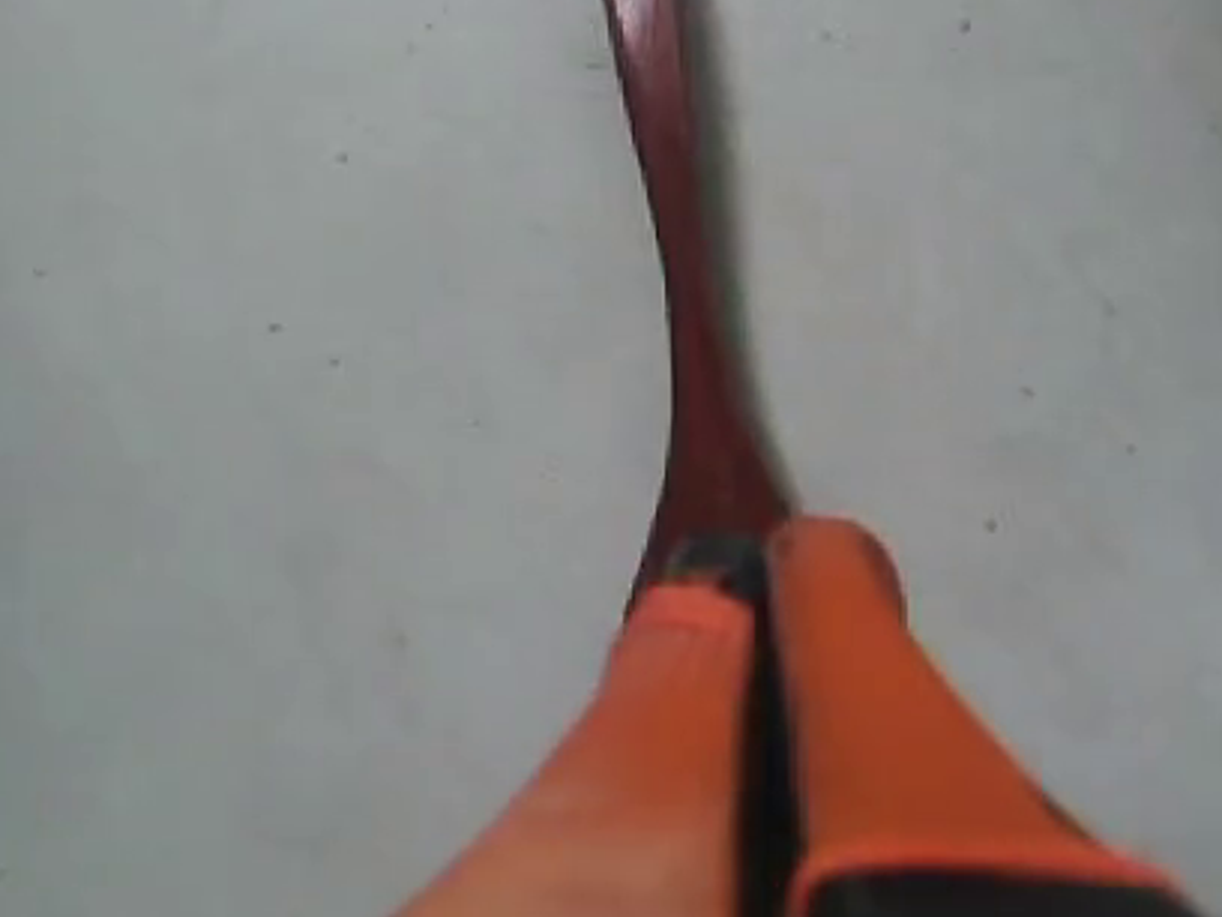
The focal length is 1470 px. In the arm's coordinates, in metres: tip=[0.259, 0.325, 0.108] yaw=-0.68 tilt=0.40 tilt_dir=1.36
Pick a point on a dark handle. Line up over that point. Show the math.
Dark handle: pixel (717, 483)
Going straight down, the gripper lands at: (883, 462)
Error right in the image ≈ -0.026 m
Error up in the image ≈ -0.004 m
Image right, in the arm's axes = (cos(yaw), sin(yaw)) = (cos(-0.68), sin(-0.68)) = (0.778, -0.629)
Image up, in the arm's axes = (-sin(yaw), cos(yaw)) = (0.629, 0.778)
Move = error right × image right + error up × image up = -0.026 × (0.778, -0.629) + (-0.004) × (0.629, 0.778) = (-0.023, 0.013) m
New position = tip + move = (0.259, 0.325) + (-0.023, 0.013) = (0.236, 0.338) m
Distance to move = √((-0.023)² + 0.013²) = 0.026 m
Lined up before moving (within 0.02 m)? 0.026 ≥ 0.02, so no
